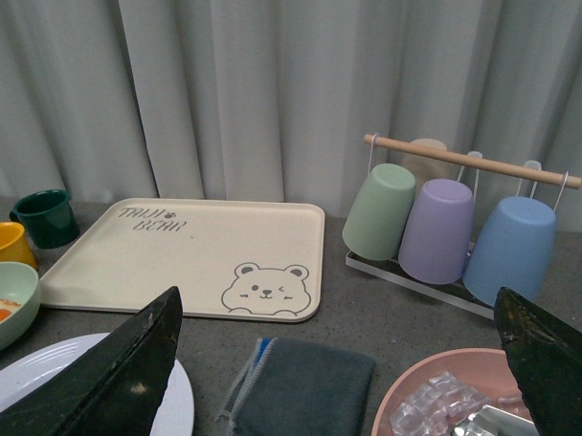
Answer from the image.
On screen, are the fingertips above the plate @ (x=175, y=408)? Yes.
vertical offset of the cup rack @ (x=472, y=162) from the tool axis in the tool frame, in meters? Down: 0.116 m.
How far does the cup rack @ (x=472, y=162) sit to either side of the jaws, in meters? Right: 0.209 m.
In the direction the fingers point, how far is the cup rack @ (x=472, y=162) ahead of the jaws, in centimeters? About 37.0 cm.
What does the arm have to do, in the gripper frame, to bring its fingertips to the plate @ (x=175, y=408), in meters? Left: 0.123 m, down: 0.267 m, forward: 0.137 m.
